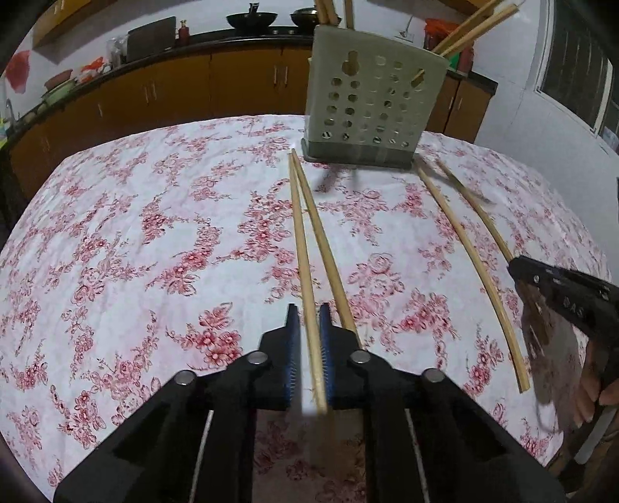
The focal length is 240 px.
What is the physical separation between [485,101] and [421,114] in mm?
1868

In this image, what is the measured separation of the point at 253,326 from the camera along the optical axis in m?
0.126

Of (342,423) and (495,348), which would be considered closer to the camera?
(342,423)

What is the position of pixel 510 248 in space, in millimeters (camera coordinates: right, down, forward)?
(220, -3, 191)

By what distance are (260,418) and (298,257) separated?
102mm

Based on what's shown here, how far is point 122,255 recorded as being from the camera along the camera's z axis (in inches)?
5.62

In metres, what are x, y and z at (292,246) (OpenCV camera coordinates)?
(-0.011, -0.003, 0.164)

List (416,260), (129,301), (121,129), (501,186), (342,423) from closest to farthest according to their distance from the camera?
1. (342,423)
2. (129,301)
3. (416,260)
4. (501,186)
5. (121,129)

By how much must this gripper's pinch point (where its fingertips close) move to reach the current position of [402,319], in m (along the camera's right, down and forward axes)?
(0.058, 0.007, 0.005)

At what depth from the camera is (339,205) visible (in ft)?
0.645

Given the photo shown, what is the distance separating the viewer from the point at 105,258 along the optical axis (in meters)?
0.139

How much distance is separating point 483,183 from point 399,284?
0.269 m

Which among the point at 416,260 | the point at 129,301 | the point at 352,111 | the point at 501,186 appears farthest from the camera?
the point at 501,186

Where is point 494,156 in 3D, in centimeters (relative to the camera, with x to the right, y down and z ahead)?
(42.5, -21.6, 39.1)

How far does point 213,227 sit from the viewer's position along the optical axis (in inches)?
6.64

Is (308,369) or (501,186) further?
(501,186)

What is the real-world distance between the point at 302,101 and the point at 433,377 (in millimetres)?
1449

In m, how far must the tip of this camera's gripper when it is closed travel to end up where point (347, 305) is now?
0.025

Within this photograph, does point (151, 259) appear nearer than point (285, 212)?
Yes

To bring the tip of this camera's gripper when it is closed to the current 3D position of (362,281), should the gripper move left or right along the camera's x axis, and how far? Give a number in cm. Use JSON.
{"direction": "right", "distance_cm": 3.5}

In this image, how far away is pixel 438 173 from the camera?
266 millimetres

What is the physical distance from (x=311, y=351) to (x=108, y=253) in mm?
172

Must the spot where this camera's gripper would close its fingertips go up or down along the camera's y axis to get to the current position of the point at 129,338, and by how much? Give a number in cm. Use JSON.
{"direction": "down", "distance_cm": 1.8}

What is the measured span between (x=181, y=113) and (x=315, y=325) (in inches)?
58.43

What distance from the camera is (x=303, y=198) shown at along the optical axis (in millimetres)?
198

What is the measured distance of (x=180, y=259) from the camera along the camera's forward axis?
5.83 inches

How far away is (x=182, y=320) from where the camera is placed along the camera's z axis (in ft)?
0.398
